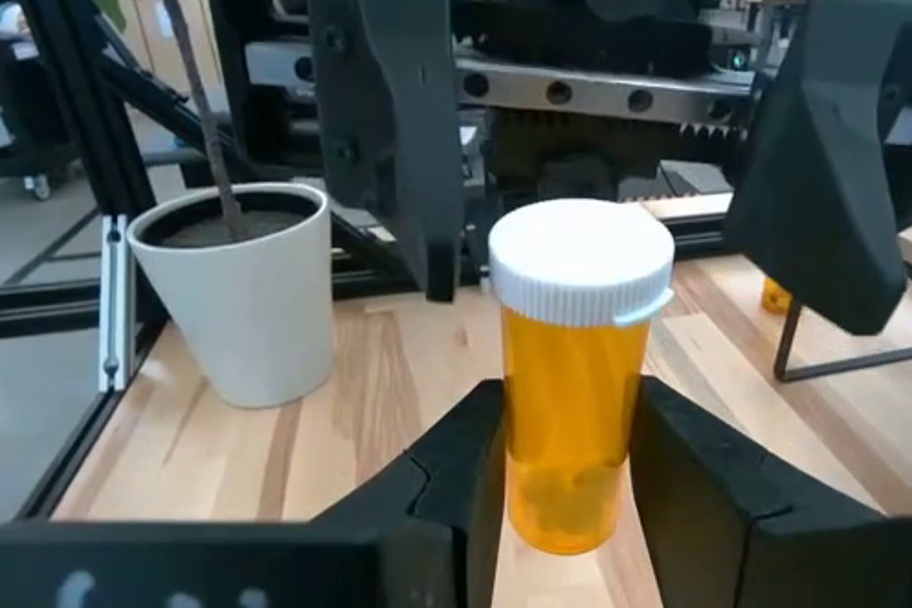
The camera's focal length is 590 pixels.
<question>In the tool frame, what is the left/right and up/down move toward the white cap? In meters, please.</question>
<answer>You'd go 0.001m to the right and 0.032m up.</answer>
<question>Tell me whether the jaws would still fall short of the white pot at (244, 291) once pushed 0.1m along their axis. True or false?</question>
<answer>True</answer>
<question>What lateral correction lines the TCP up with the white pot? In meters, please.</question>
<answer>I'd say 0.186m to the left.</answer>
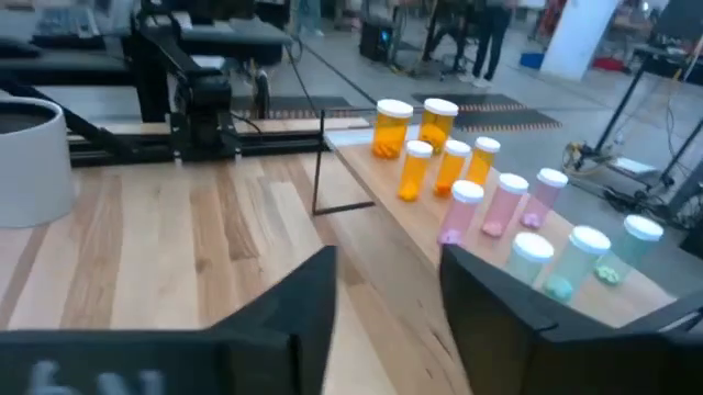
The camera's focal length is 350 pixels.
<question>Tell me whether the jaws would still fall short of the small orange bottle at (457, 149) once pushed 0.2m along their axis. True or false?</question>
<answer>True</answer>
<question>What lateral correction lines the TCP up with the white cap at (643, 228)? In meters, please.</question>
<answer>I'd say 0.241m to the right.</answer>
